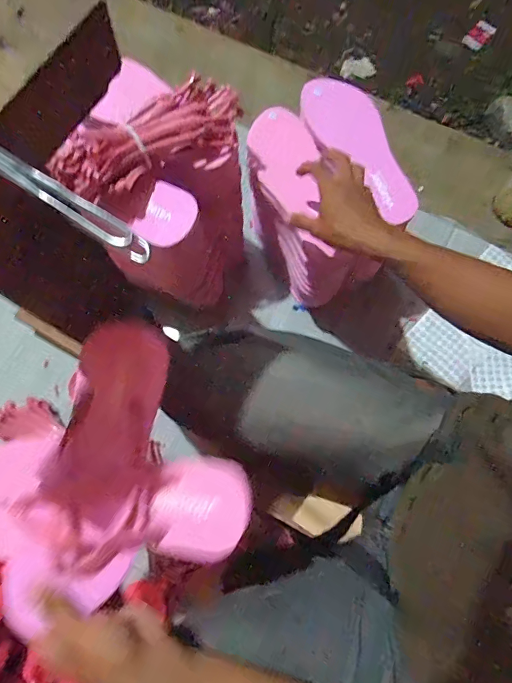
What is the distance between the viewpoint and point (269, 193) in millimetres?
569

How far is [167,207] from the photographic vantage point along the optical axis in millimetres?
480

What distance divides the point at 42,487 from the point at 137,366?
12.2 cm

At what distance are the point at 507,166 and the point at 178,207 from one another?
0.875 m

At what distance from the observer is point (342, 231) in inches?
17.25

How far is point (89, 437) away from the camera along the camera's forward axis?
13.76 inches

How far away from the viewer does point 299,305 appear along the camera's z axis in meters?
0.751

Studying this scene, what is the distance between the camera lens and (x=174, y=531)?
345 millimetres

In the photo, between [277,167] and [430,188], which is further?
[430,188]

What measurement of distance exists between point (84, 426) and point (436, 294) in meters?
0.351

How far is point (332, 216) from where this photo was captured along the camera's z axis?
44.9cm

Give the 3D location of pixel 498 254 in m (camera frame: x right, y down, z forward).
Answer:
(0.449, -0.161, 0.764)

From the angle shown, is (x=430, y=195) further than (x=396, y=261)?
Yes

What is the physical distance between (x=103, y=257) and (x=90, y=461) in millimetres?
395

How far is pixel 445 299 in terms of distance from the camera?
1.338 feet

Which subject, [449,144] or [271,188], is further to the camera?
[449,144]

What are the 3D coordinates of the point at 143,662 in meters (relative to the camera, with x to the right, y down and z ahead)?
(-0.084, 0.240, 0.309)

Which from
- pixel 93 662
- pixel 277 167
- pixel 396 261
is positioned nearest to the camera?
pixel 93 662

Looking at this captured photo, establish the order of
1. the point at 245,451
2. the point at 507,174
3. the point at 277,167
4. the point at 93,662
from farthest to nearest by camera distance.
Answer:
the point at 507,174
the point at 277,167
the point at 245,451
the point at 93,662

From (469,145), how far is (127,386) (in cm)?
100.9

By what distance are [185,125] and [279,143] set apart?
0.503ft

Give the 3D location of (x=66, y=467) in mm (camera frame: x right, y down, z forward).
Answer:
(-156, 103, 340)

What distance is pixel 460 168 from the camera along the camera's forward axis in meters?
0.995
